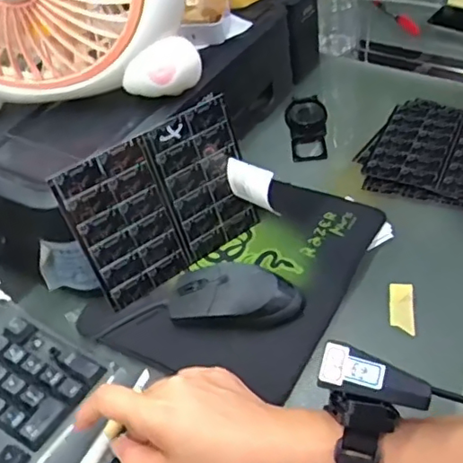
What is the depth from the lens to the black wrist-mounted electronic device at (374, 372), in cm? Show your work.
Opposite edges: (320, 364), (432, 391)
Real size across the view: about 7.2 cm
Apparent size = sqrt((432 - 320)^2 + (391 - 364)^2) = 115 px
Focal length: about 580 px
Depth = focal length * real size / apparent size = 580 * 7.2 / 115 = 36.3 cm
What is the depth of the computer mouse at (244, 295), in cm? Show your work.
Opposite edges: (169, 295), (304, 300)
Real size across the view: about 11.8 cm
Apparent size = sqrt((304 - 169)^2 + (300 - 295)^2) = 135 px
Depth = focal length * real size / apparent size = 580 * 11.8 / 135 = 50.7 cm
